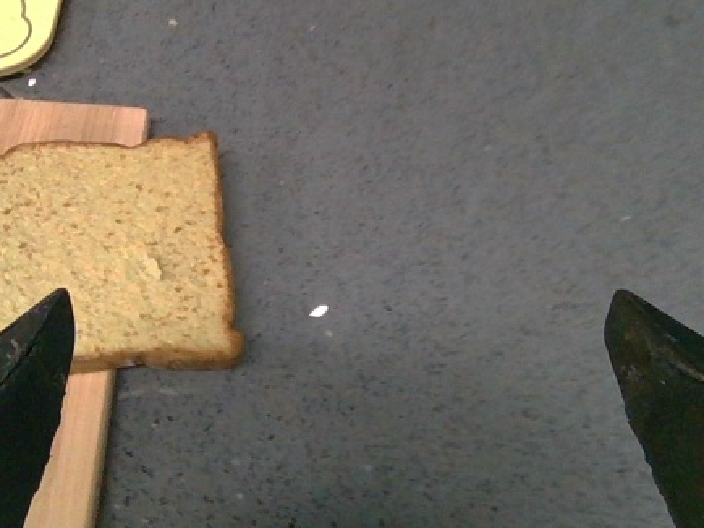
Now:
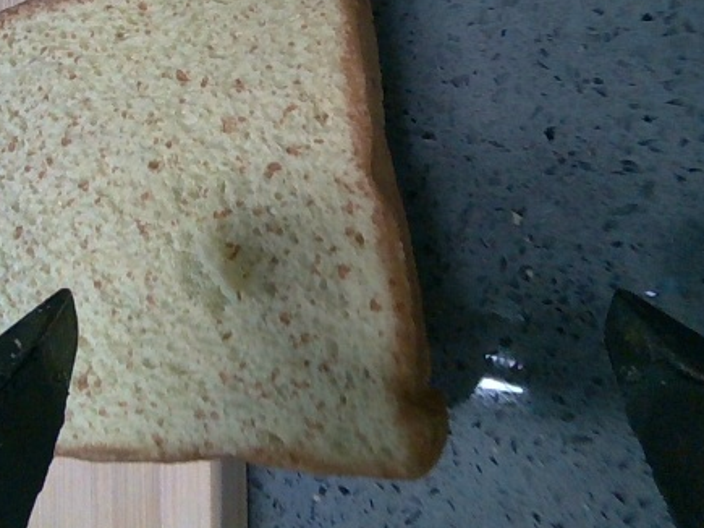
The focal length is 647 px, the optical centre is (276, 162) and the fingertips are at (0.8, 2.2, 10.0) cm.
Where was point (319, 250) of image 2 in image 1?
[196, 262]
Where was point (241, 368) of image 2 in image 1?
[152, 311]
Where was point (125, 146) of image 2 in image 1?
[103, 211]
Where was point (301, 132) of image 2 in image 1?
[193, 216]
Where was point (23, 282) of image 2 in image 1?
[19, 271]
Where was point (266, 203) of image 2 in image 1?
[173, 242]
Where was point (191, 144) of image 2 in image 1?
[140, 214]
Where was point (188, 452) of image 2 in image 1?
[117, 352]
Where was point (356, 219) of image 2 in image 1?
[214, 251]
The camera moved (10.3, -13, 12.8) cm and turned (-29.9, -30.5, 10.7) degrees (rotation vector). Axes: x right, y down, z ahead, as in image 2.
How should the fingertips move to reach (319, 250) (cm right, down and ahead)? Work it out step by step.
In image 1: (196, 262)
Lens distortion: small
Corrected for the turn = (196, 262) rotated by (29.9, 30.5, -10.7) degrees = (557, -124)
Disparity in y = -124 − 250 = -374 px
Pixels from centre = -124 − 162 = -286 px
Depth = (focal length × move down − pixels from centre × move ahead) / disparity = (647 × (-13) − (-286) × 12.8) / (-374) = (-8411 − (-3660.8)) / (-374) = -4750.2 / (-374) = 12.7 cm
Right of the camera = (x − centre x) × depth / focal length = (319 − 276) × 12.7 / 647 = 0.8 cm
Down from the camera = (y − centre y) × depth / focal length = (250 − 162) × 12.7 / 647 = 1.7 cm
From the fingertips = (right, down, depth) − fingertips = (0.8, 1.7, 12.7) − (0.8, 2.2, 10.0) = (0.0, -0.5, 2.7) cm
Between the fingers? no
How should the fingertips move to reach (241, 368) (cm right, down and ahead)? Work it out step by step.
In image 1: (152, 311)
Lens distortion: small
Corrected for the turn = (152, 311) rotated by (29.9, 30.5, -10.7) degrees = (513, -57)
Disparity in y = -57 − 368 = -425 px
Pixels from centre = -57 − 162 = -219 px
Depth = (focal length × move down − pixels from centre × move ahead) / disparity = (647 × (-13) − (-219) × 12.8) / (-425) = (-8411 − (-2803.2)) / (-425) = -5607.8 / (-425) = 13.2 cm
Right of the camera = (x − centre x) × depth / focal length = (241 − 276) × 13.2 / 647 = -0.7 cm
Down from the camera = (y − centre y) × depth / focal length = (368 − 162) × 13.2 / 647 = 4.2 cm
From the fingertips = (right, down, depth) − fingertips = (-0.7, 4.2, 13.2) − (0.8, 2.2, 10.0) = (-1.5, 2.0, 3.2) cm
Between the fingers? no
